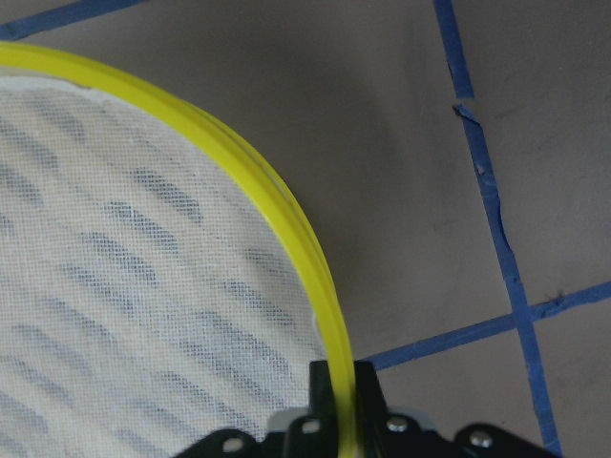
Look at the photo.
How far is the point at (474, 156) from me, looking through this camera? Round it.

It's about 26 centimetres away.

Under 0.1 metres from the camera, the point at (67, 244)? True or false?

false

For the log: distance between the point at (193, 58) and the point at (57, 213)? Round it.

Best guess: 13 centimetres.

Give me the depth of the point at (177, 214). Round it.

Somewhere near 16 centimetres.

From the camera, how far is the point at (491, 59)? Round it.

Roughly 25 centimetres from the viewpoint.

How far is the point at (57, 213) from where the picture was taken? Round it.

I'd estimate 16 centimetres.

